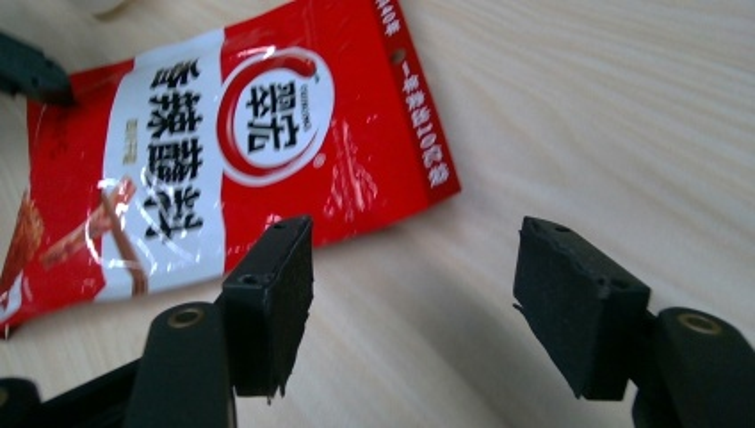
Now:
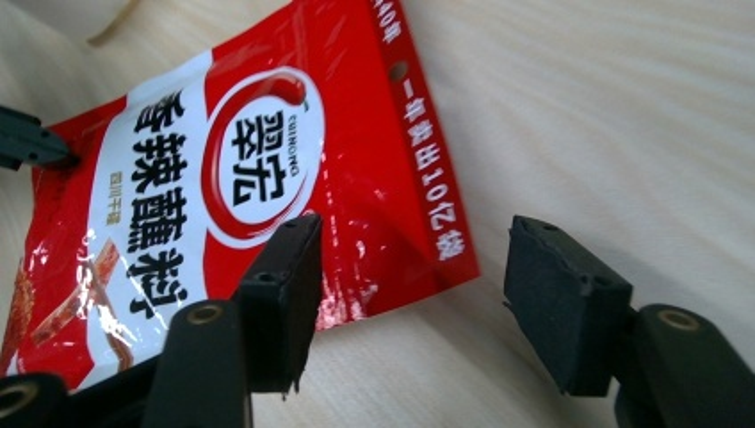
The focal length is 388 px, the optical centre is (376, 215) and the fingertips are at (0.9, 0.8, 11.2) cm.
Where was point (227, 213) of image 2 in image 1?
[242, 158]
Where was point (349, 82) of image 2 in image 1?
[356, 63]
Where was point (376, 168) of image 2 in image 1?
[378, 125]
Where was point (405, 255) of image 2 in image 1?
[402, 186]
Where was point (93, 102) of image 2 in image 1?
[98, 63]
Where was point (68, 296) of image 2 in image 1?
[81, 223]
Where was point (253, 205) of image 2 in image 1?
[268, 154]
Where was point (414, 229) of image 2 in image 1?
[411, 168]
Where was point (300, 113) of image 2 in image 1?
[311, 83]
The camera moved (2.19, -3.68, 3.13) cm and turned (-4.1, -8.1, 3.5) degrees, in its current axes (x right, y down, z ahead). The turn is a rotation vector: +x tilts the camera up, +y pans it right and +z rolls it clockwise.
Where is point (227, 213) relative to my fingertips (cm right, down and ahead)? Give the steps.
In image 1: (242, 158)
Lens distortion: small
Without the rotation = (242, 158) rotated by (4.1, 8.1, -3.5) degrees = (296, 138)
Parallax in y = 138 - 213 = -75 px
Pixels from centre = 138 - 215 = -77 px
Depth = (focal length * move down - pixels from centre * move ahead) / parallax = (388 * (-3.68) - (-77) * 3.13) / (-75) = (-1427.84 - (-241.01)) / (-75) = -1186.83 / (-75) = 15.8 cm
Right of the camera = (x - centre x) * depth / focal length = (227 - 376) * 15.8 / 388 = -6.1 cm
Down from the camera = (y - centre y) * depth / focal length = (213 - 215) * 15.8 / 388 = -0.1 cm
From the fingertips = (right, down, depth) - fingertips = (-6.1, -0.1, 15.8) - (0.9, 0.8, 11.2) = (-7.0, -0.9, 4.6) cm
Between the fingers? no
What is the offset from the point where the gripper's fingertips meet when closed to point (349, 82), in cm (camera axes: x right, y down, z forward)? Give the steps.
In image 1: (356, 63)
Lens distortion: small
Without the rotation = (356, 63) rotated by (4.1, 8.1, -3.5) degrees = (401, 30)
Parallax in x = 401 - 349 = 52 px
Pixels from centre = 401 - 376 = 25 px
Depth = (focal length * move right - pixels from centre * move ahead) / parallax = (388 * 2.19 - 25 * 3.13) / 52 = (849.72 - 78.25) / 52 = 771.47 / 52 = 14.8 cm
Right of the camera = (x - centre x) * depth / focal length = (349 - 376) * 14.8 / 388 = -1.0 cm
Down from the camera = (y - centre y) * depth / focal length = (82 - 215) * 14.8 / 388 = -5.1 cm
From the fingertips = (right, down, depth) - fingertips = (-1.0, -5.1, 14.8) - (0.9, 0.8, 11.2) = (-1.9, -5.9, 3.6) cm
Between the fingers? no
